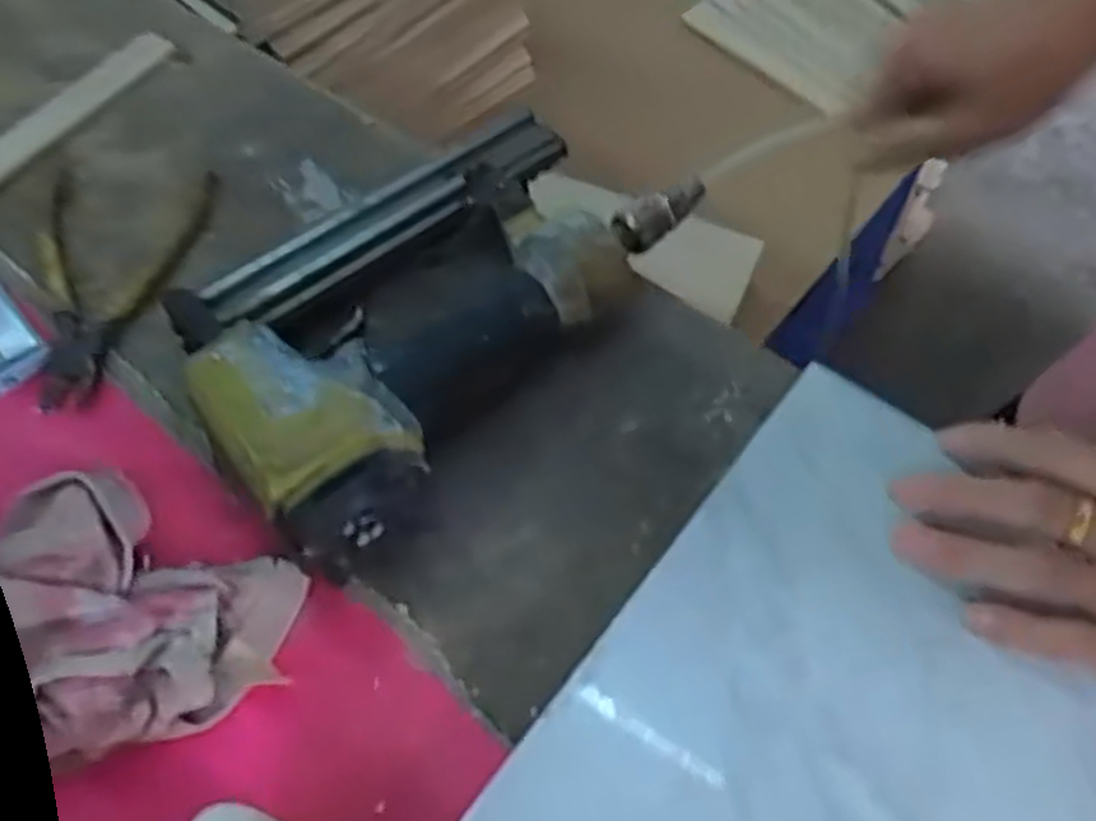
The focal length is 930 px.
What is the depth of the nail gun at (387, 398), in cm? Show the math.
Opposite edges: (210, 439), (704, 187)
Actual span across the line of sight ~ 25.5 cm
Span in pixels = sqrt((704 - 210)**2 + (439 - 187)**2) = 555 px
Distance = focal length * actual span / span in pixels = 930 * 25.5 / 555 = 42.7 cm
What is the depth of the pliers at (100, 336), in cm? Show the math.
Opposite edges: (61, 171), (61, 408)
Actual span across the line of sight ~ 11.7 cm
Span in pixels = 408 - 171 = 237 px
Distance = focal length * actual span / span in pixels = 930 * 11.7 / 237 = 45.9 cm
